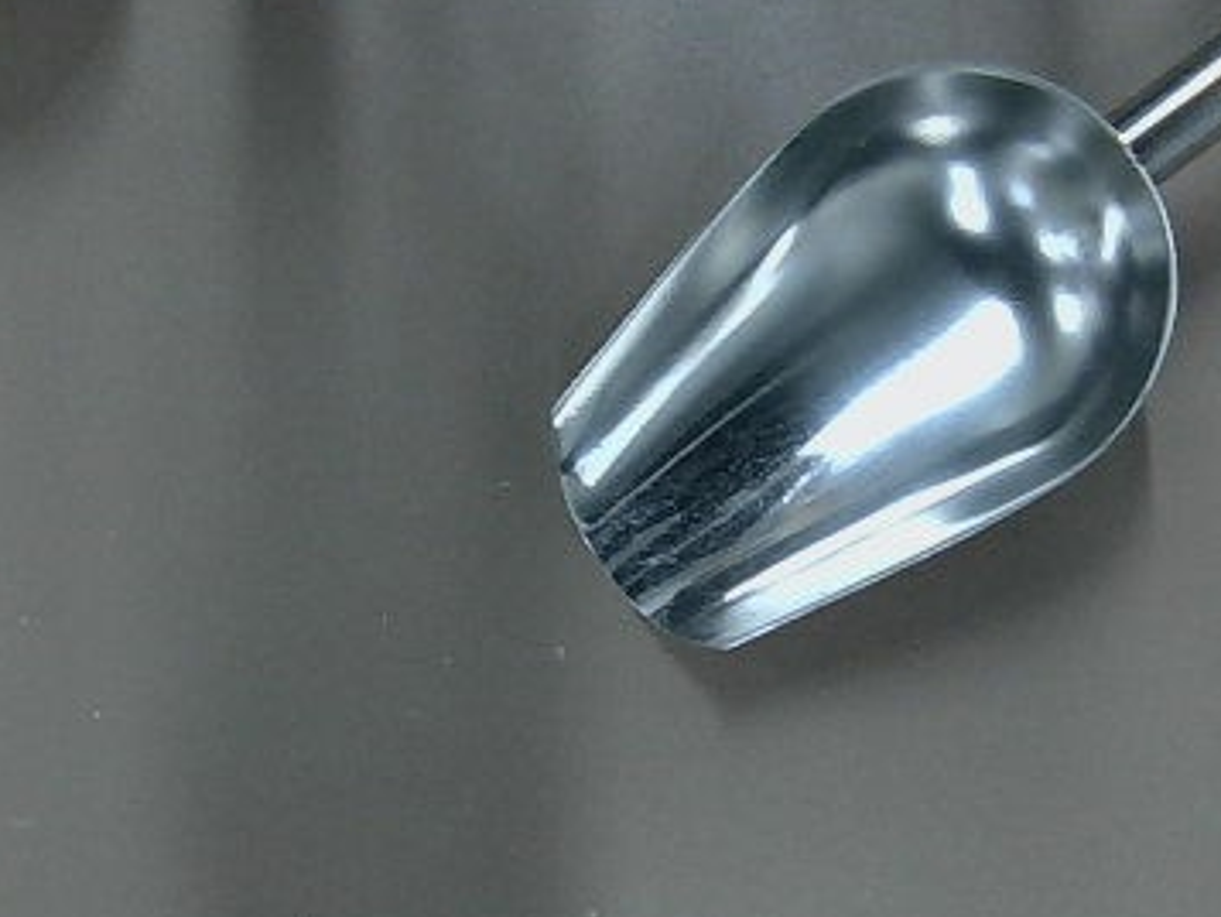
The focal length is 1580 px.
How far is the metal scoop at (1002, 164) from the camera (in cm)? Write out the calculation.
Actual size: about 7.9 cm
Endpoints: (910, 72), (1169, 331)
Apparent size = sqrt((1169 - 910)^2 + (331 - 72)^2) = 366 px
Distance = focal length * actual size / apparent size = 1580 * 7.9 / 366 = 34.1 cm
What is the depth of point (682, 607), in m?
0.362
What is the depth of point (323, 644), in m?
0.384
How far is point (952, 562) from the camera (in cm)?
37.4
